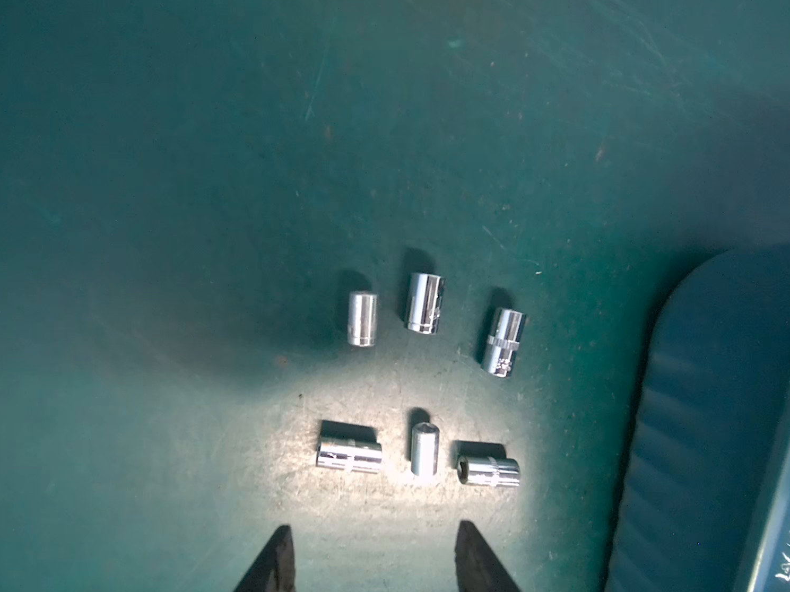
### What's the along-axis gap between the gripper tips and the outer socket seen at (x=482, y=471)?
45mm

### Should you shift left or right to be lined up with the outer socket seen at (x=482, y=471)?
right

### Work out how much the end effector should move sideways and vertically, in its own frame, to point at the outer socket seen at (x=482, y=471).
right by 45mm and down by 37mm

